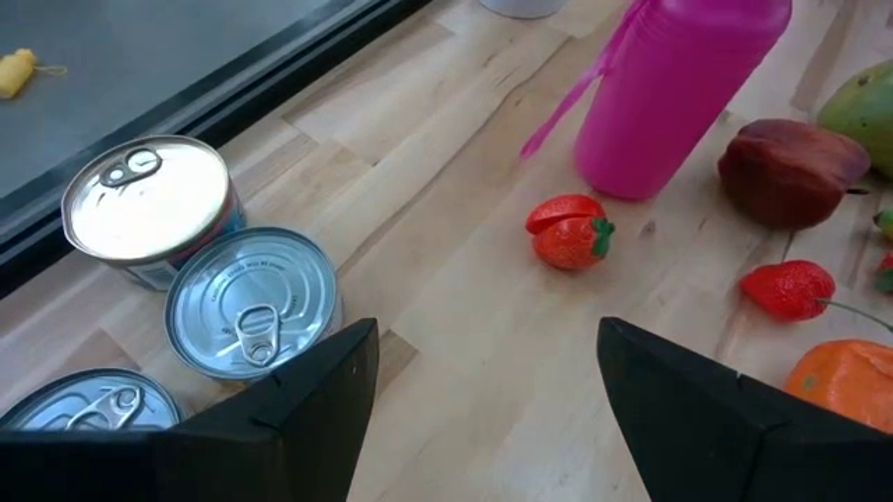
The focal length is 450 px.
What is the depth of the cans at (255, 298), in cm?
21.5
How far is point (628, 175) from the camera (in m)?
0.296
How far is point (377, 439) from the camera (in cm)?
23.1
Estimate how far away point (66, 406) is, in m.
0.201
